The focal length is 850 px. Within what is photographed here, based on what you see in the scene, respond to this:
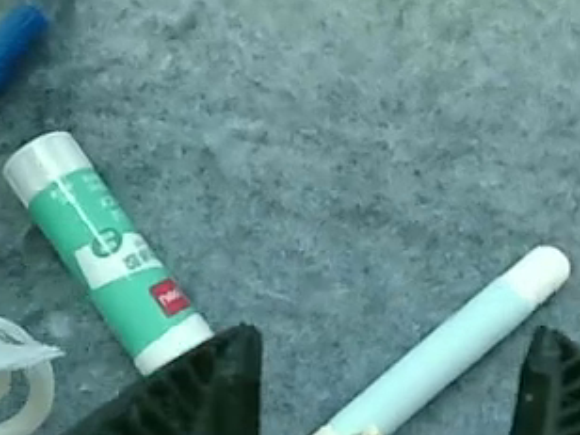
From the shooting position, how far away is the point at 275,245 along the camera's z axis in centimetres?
22.4

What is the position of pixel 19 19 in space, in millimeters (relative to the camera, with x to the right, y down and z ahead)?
(-73, -53, 230)

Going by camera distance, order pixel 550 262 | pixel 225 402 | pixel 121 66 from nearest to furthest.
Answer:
1. pixel 225 402
2. pixel 550 262
3. pixel 121 66

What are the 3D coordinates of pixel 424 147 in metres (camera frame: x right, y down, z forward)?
(0.035, -0.018, 0.221)

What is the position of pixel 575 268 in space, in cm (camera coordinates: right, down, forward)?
(7.2, 1.3, 21.4)

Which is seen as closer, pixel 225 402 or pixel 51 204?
pixel 225 402

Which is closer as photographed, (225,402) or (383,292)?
(225,402)

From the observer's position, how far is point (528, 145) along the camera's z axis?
0.715ft

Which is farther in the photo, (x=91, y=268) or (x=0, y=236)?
(x=0, y=236)

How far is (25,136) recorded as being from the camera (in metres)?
0.235

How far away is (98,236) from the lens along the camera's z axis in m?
0.212

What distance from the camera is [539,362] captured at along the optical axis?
0.390 feet

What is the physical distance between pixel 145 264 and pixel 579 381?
125 mm

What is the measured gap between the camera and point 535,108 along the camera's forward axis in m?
0.218

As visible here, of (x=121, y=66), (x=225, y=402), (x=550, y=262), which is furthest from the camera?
(x=121, y=66)

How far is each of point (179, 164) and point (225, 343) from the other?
113mm

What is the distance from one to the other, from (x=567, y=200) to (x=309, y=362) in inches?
3.09

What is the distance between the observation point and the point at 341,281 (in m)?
0.221

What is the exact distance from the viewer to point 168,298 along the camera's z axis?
211mm

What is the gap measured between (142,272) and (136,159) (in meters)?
0.036

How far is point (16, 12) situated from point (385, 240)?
117 millimetres

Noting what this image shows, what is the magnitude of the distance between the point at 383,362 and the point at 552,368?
104 mm

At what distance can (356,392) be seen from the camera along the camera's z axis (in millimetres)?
219
